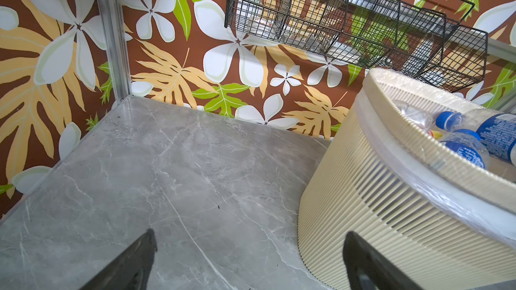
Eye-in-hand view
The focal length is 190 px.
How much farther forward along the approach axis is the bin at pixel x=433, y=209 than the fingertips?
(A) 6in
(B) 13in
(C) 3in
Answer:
C
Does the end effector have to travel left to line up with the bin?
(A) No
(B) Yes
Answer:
A
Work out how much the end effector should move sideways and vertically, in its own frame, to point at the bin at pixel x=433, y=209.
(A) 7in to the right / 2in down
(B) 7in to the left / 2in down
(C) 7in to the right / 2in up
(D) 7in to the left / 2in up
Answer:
A
